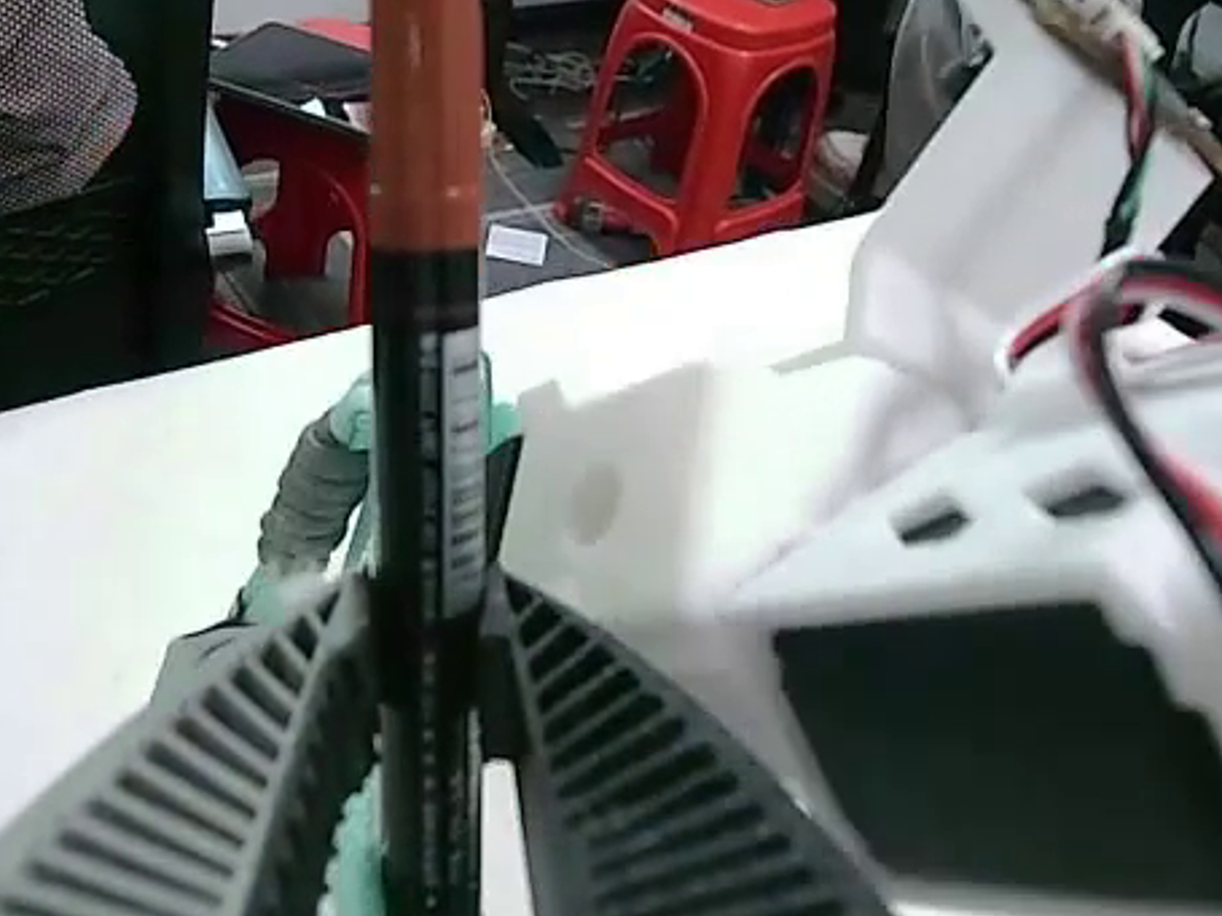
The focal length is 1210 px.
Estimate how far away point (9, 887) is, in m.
0.085
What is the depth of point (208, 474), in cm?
47.9
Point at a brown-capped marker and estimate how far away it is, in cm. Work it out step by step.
Pixel: (423, 261)
Opposite edges: (371, 466), (487, 466)
Size in pixels = 487 - 371 = 116 px
Real size ≈ 1.2 cm
Distance = focal length · real size / size in pixels = 1210 · 1.2 / 116 = 12.5 cm
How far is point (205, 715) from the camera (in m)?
0.103
